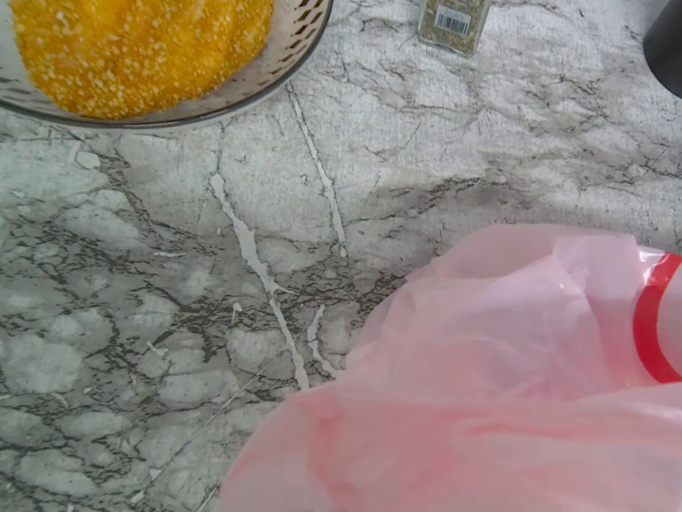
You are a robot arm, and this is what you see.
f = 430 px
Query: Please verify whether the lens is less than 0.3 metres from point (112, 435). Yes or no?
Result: yes
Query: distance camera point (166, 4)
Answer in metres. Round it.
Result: The camera is 0.22 metres from point (166, 4).
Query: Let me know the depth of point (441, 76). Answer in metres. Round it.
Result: Around 0.29 metres.
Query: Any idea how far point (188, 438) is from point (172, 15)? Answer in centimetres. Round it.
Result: About 17 centimetres, straight-line.
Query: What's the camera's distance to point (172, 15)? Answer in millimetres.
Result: I'd say 219 millimetres.
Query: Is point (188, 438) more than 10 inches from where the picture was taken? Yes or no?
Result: no
